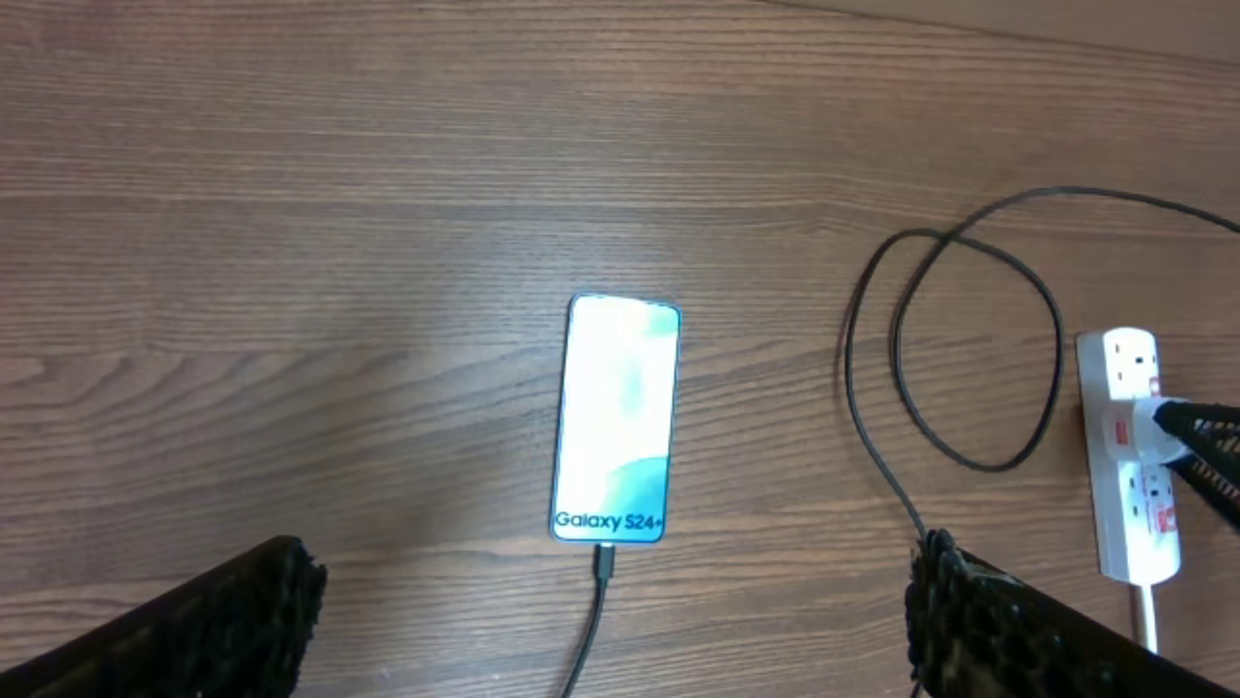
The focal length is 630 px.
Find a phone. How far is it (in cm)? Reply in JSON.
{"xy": [622, 348], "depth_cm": 41.6}
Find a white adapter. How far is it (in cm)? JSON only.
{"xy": [1130, 444], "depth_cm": 48.1}
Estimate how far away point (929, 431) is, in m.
0.484
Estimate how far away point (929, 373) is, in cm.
49.1
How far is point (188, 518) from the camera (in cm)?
35.0
